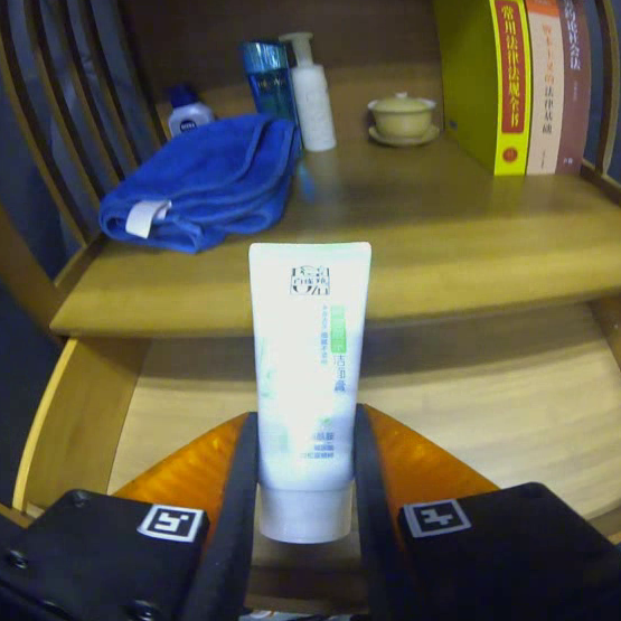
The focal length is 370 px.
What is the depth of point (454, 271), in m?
0.236
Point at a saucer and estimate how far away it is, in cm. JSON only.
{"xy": [401, 142], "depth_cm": 40.5}
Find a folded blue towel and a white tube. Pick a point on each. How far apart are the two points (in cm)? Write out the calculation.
Folded blue towel: at (206, 180), depth ≈ 29.6 cm
White tube: at (308, 378), depth ≈ 11.9 cm
Difference in the image plane ≈ 15.6 cm
Depth difference = 29.6 − 11.9 = 17.7 cm
Total distance = √(difference in the image plane² + depth difference²) = √(15.6² + 17.7²) = 23.6 cm
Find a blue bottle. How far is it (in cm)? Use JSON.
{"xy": [267, 77], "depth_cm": 36.6}
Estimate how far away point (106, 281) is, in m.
0.297
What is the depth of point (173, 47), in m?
0.386
